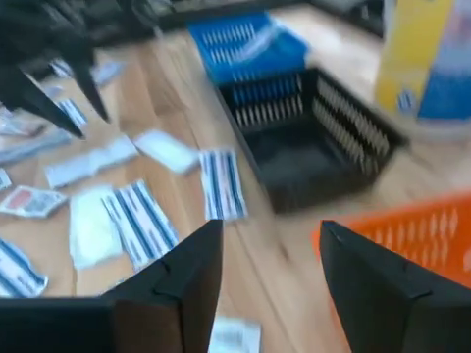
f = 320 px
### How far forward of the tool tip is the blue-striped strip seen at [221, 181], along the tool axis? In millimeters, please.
169 mm

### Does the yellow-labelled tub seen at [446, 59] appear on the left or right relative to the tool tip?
right

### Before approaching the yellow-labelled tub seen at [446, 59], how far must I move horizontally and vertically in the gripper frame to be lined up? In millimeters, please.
right 151 mm, then up 56 mm

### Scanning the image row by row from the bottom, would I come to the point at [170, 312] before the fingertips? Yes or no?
yes

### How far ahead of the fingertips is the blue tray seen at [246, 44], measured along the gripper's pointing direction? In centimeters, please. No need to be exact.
40 cm

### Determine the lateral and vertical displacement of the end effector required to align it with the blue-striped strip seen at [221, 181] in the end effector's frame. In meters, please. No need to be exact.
left 0.03 m, then down 0.05 m

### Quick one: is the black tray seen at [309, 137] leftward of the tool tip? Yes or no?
no

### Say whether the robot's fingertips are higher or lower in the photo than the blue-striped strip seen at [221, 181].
lower

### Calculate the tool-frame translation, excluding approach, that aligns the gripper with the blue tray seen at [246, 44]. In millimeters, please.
left 5 mm, then up 75 mm

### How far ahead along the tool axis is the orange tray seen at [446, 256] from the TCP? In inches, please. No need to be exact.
3 in

